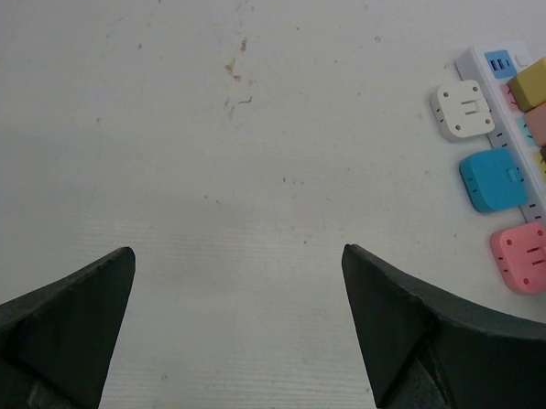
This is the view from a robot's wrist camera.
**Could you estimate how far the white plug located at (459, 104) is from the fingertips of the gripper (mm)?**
359mm away.

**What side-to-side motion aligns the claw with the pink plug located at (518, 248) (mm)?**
Approximately 270mm right.

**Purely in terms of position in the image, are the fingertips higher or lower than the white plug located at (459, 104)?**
The fingertips are lower in the image.

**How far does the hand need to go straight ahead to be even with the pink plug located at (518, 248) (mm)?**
112mm forward.

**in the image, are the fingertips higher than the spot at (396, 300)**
Yes.

